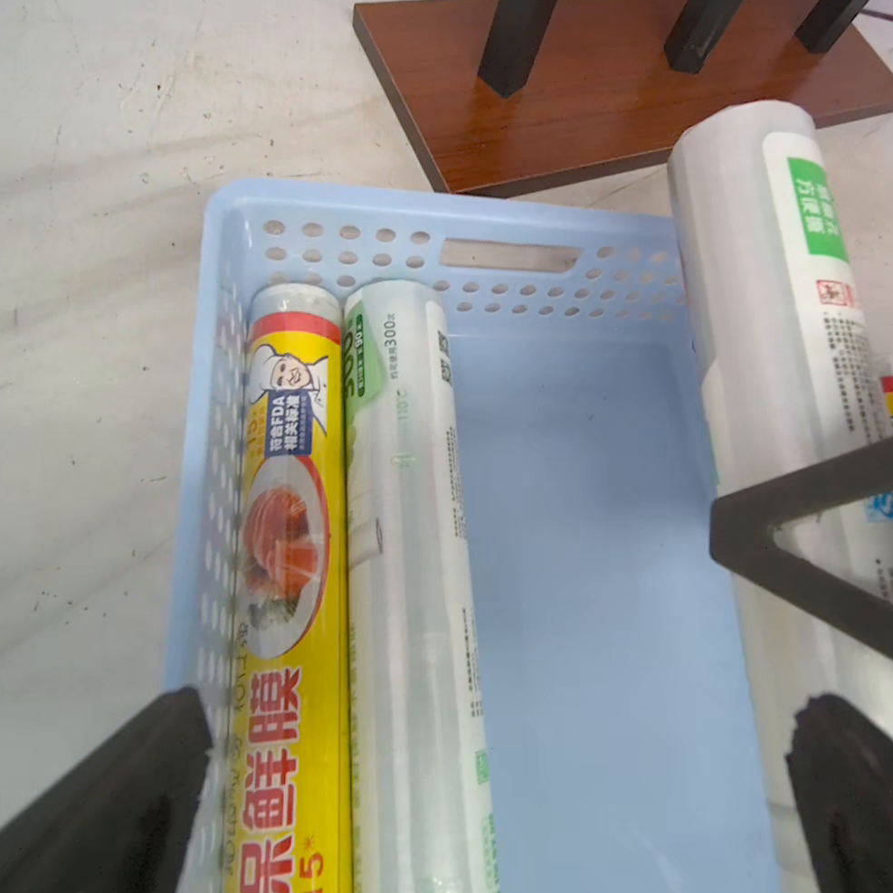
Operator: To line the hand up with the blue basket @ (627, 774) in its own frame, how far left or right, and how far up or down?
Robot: 5.0 cm to the right, 17.0 cm down
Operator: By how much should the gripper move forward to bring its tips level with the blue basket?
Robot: about 10.0 cm
